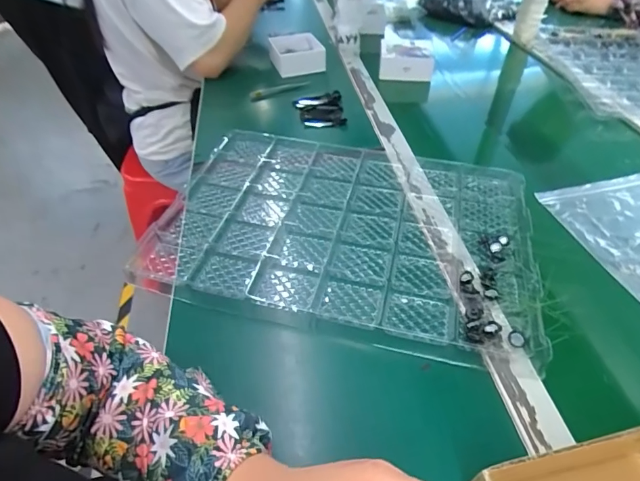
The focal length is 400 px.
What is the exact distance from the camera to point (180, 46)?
0.85m

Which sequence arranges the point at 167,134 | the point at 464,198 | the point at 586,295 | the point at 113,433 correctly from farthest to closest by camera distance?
the point at 167,134
the point at 464,198
the point at 586,295
the point at 113,433

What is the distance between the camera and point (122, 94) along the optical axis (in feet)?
3.36

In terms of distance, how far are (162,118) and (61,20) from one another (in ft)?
1.03

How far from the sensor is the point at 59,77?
3.797ft

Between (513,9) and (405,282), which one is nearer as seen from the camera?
(405,282)

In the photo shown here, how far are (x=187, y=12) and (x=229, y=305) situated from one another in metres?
0.66

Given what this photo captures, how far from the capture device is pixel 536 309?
390 millimetres

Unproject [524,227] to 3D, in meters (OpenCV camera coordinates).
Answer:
(0.250, -0.016, 0.492)

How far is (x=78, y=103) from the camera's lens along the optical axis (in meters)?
1.18

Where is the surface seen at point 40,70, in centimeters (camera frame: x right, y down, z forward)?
(-140.1, -85.1, 201.9)

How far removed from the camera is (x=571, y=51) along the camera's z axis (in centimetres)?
101.3

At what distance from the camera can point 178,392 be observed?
286 mm

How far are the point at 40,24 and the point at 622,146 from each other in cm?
183.8

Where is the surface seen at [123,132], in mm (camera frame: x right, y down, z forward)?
(-547, -300, 1120)

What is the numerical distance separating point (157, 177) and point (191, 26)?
0.45 m

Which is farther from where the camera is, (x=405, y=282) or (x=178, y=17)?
(x=178, y=17)

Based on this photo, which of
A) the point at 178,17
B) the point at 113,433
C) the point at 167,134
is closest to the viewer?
the point at 113,433

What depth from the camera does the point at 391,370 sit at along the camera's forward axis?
37.8cm

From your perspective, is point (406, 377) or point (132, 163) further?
point (132, 163)

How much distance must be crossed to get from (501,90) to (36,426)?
129.2 cm

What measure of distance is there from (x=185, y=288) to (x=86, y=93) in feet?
3.05

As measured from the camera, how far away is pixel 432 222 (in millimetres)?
522
